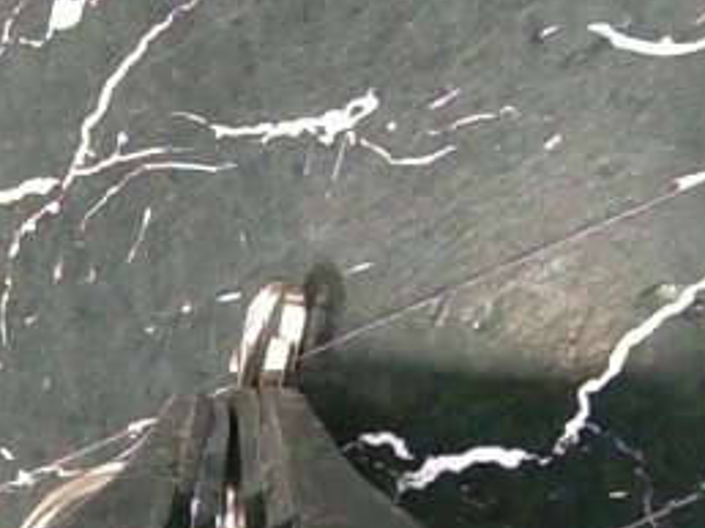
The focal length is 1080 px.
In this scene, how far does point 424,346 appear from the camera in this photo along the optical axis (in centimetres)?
14.4

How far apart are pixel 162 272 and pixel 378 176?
0.133ft

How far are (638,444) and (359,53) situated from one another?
62 millimetres

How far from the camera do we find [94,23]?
0.171 m

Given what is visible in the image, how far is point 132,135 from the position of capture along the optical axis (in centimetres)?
16.8

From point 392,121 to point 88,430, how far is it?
7.4cm

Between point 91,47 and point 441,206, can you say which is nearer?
point 441,206

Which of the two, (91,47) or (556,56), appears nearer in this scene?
(556,56)

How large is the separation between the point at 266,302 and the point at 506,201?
0.124 feet

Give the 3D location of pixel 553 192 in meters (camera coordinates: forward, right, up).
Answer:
(0.134, 0.024, 0.009)

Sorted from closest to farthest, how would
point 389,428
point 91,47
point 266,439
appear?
1. point 266,439
2. point 389,428
3. point 91,47

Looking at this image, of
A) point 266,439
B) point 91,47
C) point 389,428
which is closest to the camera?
point 266,439

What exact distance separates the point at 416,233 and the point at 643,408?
3.6cm

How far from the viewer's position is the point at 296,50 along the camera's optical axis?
152mm

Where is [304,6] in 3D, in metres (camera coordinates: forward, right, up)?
(0.151, -0.007, 0.036)

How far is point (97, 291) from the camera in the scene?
173 mm

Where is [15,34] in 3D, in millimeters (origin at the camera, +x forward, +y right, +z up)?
(180, -58, 39)

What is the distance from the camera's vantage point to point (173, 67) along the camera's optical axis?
0.163 meters

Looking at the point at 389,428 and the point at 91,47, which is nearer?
the point at 389,428

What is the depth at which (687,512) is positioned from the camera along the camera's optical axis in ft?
0.419

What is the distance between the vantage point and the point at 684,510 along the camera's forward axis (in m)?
0.128

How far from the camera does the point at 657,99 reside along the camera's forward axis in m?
0.128

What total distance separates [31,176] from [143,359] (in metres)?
0.038
